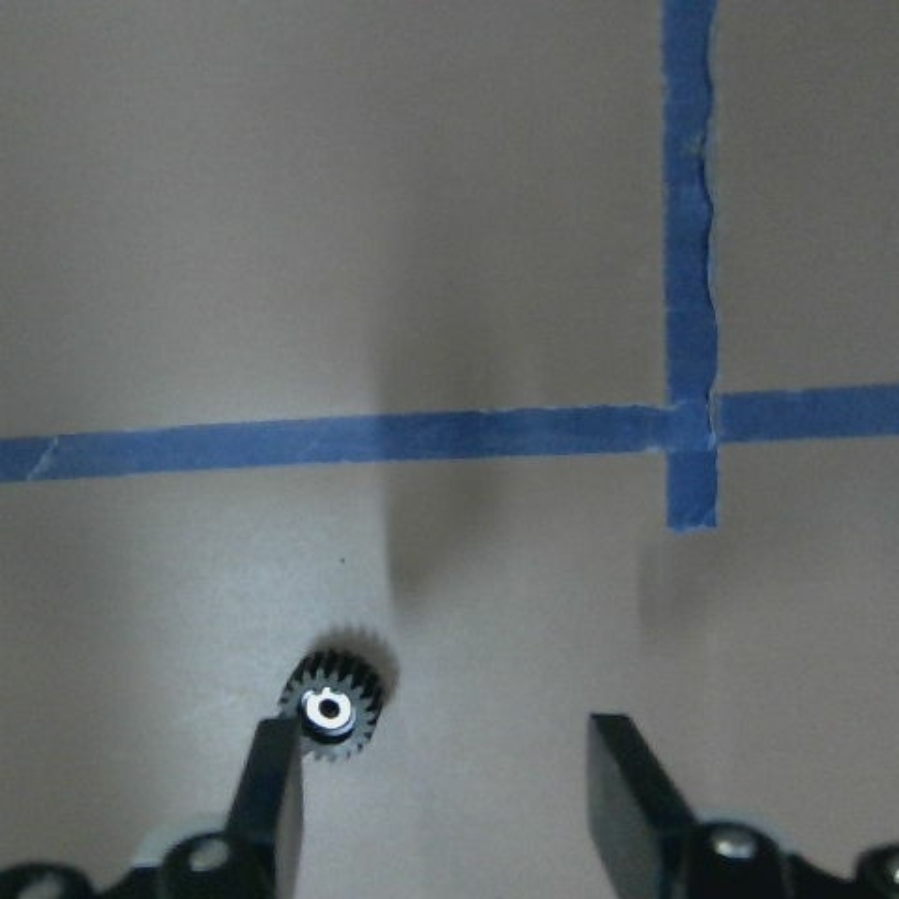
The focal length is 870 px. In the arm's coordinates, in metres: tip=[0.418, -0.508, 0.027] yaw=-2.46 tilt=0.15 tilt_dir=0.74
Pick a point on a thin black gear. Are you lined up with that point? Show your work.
Thin black gear: pixel (343, 673)
Spot straight below the gripper: (455, 692)
Error right in the picture ~ -0.024 m
Error up in the picture ~ 0.005 m
Picture right, in the arm's axes = (cos(yaw), sin(yaw)) = (cos(-2.46), sin(-2.46)) = (-0.777, -0.630)
Picture up, in the arm's axes = (-sin(yaw), cos(yaw)) = (0.630, -0.777)
Move = error right * picture right + error up * picture up = -0.024 * (-0.777, -0.630) + 0.005 * (0.630, -0.777) = (0.022, 0.011) m
New position = tip + move = (0.418, -0.508) + (0.022, 0.011) = (0.440, -0.497) m
Length of the move = sqrt(0.022**2 + 0.011**2) = 0.025 m
Lined up (within 0.02 m)? 0.025 >= 0.02, so no
